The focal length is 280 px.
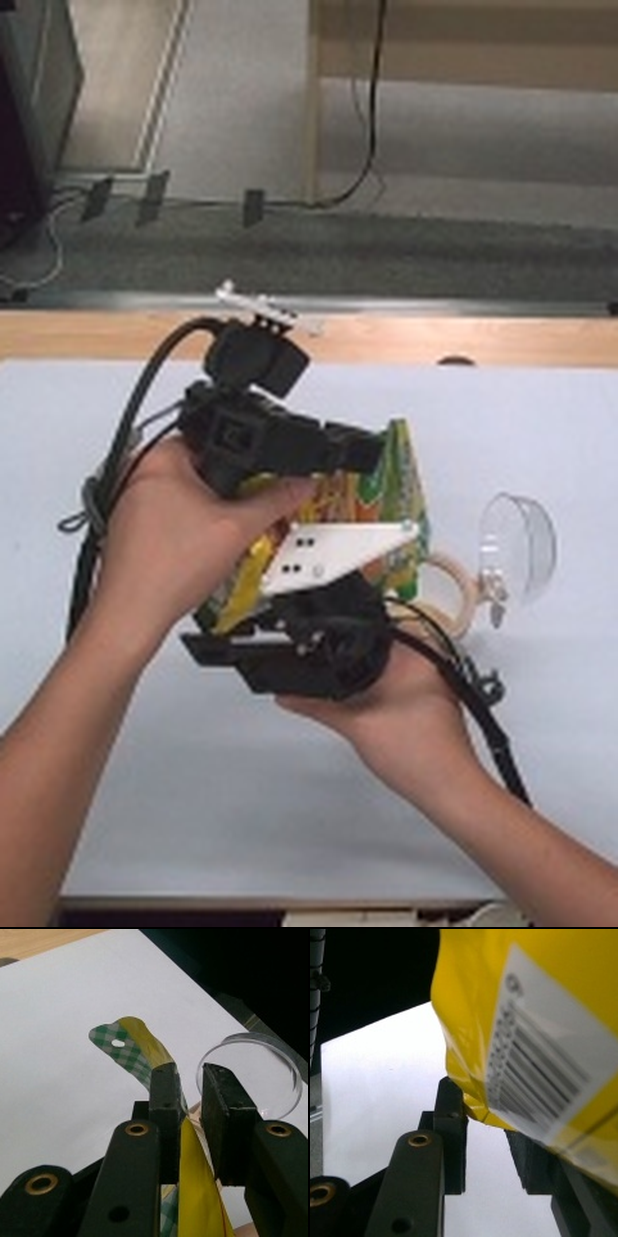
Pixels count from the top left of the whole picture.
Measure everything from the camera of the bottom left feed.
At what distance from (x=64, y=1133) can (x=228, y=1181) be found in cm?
24.0

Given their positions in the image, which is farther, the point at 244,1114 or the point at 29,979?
the point at 29,979

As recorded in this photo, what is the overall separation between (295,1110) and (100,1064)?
0.301 m

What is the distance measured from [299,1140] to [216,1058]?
0.476 ft

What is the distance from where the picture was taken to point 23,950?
412 millimetres

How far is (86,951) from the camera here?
0.426 metres

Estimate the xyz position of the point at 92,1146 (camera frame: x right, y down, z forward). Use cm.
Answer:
(-6.4, 6.7, 29.7)

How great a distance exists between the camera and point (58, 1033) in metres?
0.344

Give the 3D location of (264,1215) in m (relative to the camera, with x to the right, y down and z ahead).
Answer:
(0.027, 0.032, 0.067)

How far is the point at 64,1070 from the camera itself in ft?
1.066

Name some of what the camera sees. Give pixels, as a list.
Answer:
- yellow film (148,1041)
- clear cup (258,1073)

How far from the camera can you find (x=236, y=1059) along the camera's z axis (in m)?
0.205

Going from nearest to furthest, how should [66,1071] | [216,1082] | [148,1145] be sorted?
[148,1145], [216,1082], [66,1071]

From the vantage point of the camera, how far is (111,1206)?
51mm

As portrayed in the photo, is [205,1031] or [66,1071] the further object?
[205,1031]

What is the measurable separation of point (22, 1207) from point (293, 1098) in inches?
7.79

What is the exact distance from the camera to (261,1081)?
208 millimetres

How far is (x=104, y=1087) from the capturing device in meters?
0.333
